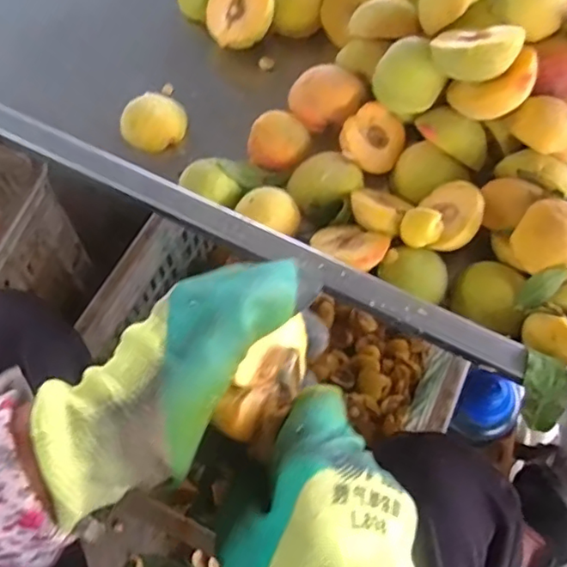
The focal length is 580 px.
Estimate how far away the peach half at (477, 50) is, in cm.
43.1
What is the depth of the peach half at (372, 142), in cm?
49.9
